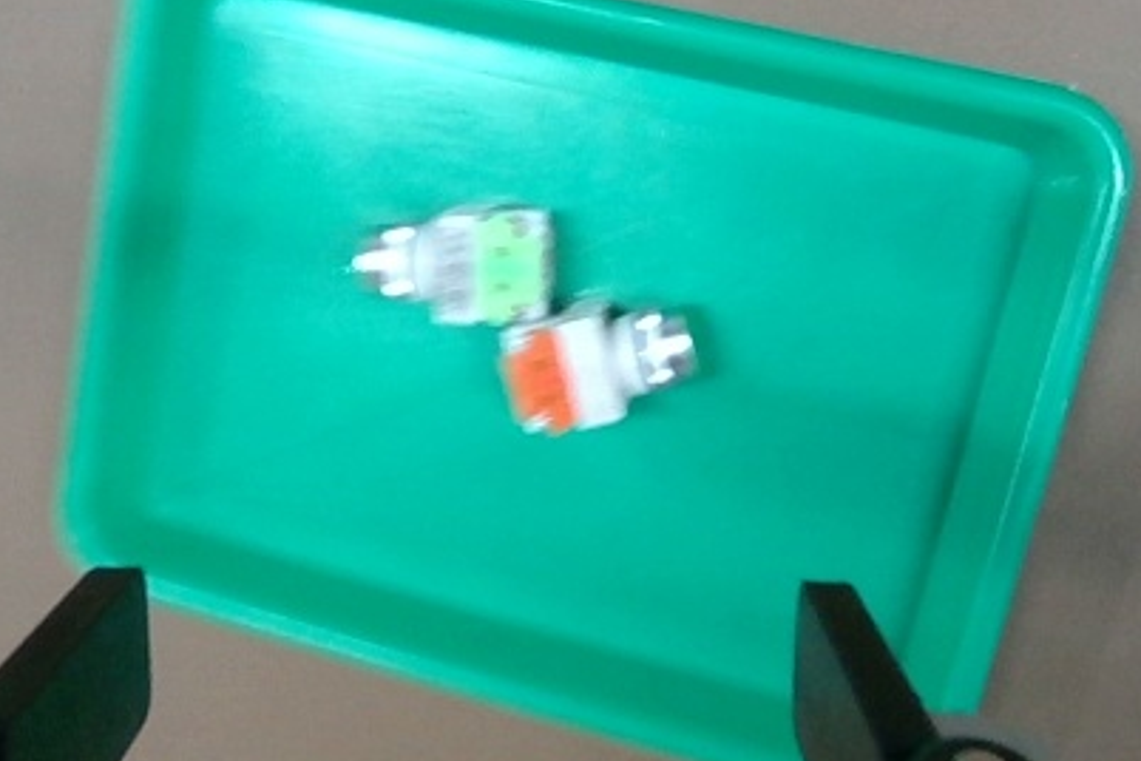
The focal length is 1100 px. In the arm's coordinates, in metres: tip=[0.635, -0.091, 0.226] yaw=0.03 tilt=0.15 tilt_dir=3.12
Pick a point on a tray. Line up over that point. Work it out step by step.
Tray: pixel (816, 143)
Going straight down, the gripper lands at: (606, 366)
Error right in the image ≈ 0.069 m
Error up in the image ≈ 0.072 m
Image right, in the arm's axes = (cos(yaw), sin(yaw)) = (cos(0.03), sin(0.03)) = (1.000, 0.030)
Image up, in the arm's axes = (-sin(yaw), cos(yaw)) = (-0.030, 1.000)
Move = error right × image right + error up × image up = 0.069 × (1.000, 0.030) + 0.072 × (-0.030, 1.000) = (0.067, 0.074) m
Target = tip + move = (0.635, -0.091) + (0.067, 0.074) = (0.702, -0.017) m
Distance to move = √(0.067² + 0.074²) = 0.100 m
Lined up before the move (within 0.02 m)? 0.100 ≥ 0.02, so no
